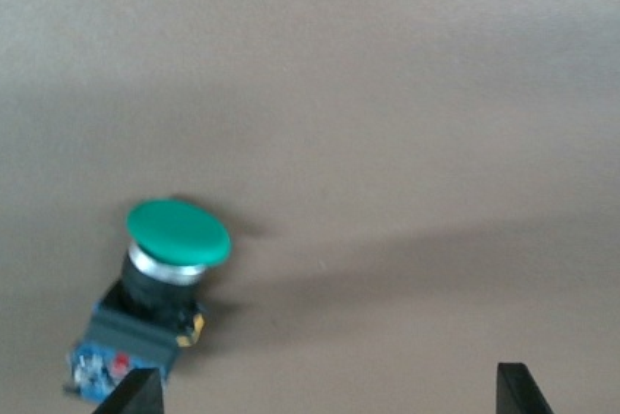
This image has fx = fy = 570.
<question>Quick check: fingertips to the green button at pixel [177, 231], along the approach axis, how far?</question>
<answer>0.048 m or so.</answer>
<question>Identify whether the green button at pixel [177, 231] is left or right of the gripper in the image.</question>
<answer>Left for the green button at pixel [177, 231].</answer>
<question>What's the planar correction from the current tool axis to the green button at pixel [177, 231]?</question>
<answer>The gripper should go 0.060 m left and 0.033 m up.</answer>
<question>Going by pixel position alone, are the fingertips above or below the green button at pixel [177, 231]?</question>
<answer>The fingertips appear below the green button at pixel [177, 231] in the picture.</answer>
